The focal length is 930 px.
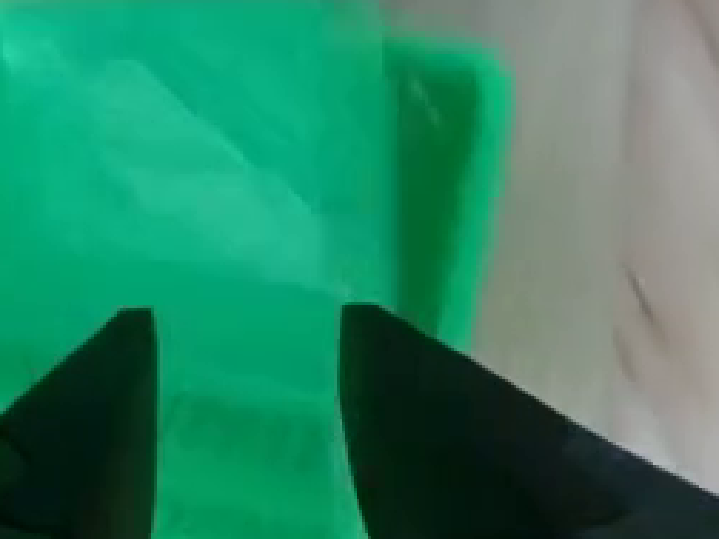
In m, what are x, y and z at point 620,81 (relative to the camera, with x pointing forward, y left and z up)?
(0.227, -0.058, 0.044)

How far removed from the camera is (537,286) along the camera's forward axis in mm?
230

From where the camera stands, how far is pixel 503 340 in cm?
23.2

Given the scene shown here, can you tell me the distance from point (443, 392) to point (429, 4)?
6.60 inches

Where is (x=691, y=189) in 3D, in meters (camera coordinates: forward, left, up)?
(0.250, -0.080, 0.021)

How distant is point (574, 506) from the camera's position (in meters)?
0.067

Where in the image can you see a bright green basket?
[69, 209]

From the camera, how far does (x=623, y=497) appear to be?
0.069 meters

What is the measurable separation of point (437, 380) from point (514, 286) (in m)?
0.146

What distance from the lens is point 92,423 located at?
7.3cm

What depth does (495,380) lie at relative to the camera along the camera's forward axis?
9.0cm

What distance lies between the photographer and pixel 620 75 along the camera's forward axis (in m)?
0.227

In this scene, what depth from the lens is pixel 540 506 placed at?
6.7 cm
